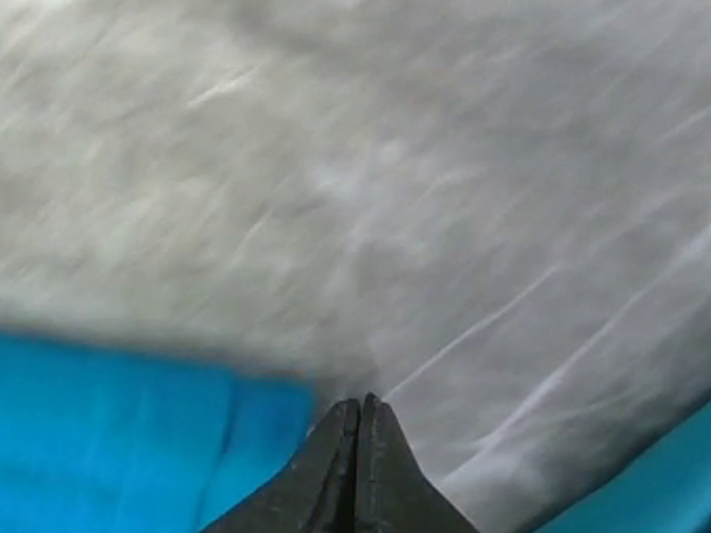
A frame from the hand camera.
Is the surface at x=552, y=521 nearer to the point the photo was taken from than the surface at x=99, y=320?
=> No
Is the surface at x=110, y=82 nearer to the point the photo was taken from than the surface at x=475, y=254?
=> Yes
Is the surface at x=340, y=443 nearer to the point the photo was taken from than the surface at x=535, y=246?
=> Yes
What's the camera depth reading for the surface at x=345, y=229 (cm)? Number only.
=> 13.4
